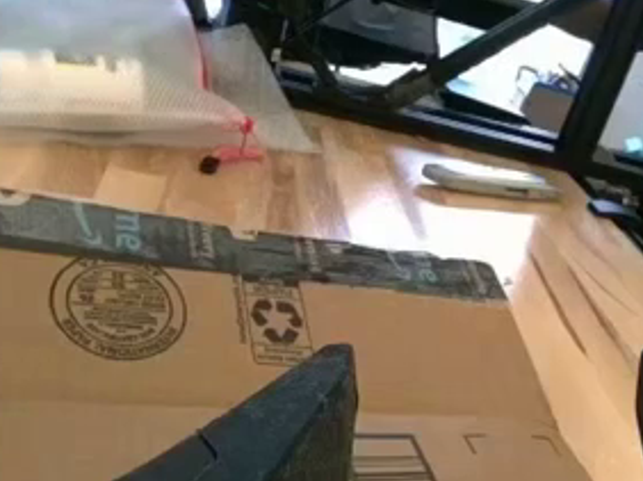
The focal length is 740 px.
Question: Is the breadth of the round seal @ x=117, y=304 smaller than 3 inches? True or false?
Answer: True.

Question: Tell me how far into the scene the round seal @ x=117, y=304 sits, measured from the camera. I need it in inches. Number only.
Answer: 11.6

